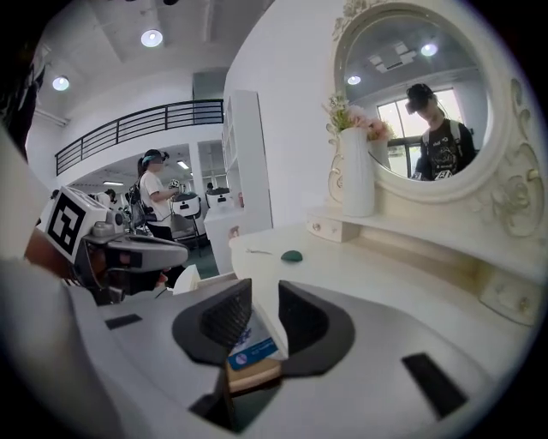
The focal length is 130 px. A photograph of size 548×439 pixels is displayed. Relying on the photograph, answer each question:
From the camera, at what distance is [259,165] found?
108.3 centimetres

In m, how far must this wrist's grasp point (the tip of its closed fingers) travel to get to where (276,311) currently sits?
0.128

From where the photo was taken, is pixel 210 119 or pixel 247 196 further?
pixel 210 119

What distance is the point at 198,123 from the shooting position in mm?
2617

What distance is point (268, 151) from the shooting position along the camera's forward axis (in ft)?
3.302

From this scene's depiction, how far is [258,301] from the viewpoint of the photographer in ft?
0.691

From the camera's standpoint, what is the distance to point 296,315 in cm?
7.9

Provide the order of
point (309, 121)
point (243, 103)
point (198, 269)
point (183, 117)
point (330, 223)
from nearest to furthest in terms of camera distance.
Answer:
point (330, 223)
point (309, 121)
point (243, 103)
point (198, 269)
point (183, 117)

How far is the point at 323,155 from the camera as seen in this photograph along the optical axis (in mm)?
496

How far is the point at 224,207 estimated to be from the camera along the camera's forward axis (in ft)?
5.462

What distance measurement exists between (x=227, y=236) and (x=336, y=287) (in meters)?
1.002

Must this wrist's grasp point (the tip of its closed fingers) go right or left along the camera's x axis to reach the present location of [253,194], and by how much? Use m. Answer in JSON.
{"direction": "left", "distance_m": 0.122}

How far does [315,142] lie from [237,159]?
0.695 metres

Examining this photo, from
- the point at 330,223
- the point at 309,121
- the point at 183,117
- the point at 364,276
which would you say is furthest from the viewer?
the point at 183,117

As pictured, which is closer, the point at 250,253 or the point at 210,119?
the point at 250,253

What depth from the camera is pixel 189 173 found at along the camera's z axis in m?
3.158

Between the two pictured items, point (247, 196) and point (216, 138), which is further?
point (216, 138)

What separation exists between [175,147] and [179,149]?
0.178 m

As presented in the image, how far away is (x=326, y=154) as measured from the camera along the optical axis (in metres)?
0.477

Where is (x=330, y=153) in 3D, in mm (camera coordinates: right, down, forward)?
(247, -257, 453)

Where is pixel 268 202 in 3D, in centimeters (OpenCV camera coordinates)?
(-0.3, -14.5, 117.9)

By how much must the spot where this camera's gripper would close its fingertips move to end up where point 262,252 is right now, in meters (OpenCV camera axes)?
(-0.012, 0.051, 0.281)

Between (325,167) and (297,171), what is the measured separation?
0.223m

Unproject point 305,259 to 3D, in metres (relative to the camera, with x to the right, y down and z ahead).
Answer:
(0.095, 0.106, 0.321)

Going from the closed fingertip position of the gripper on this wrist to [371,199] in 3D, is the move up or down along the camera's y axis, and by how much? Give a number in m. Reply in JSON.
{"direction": "up", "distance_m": 0.104}

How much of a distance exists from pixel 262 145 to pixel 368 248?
43.08 inches

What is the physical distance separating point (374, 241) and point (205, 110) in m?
4.210
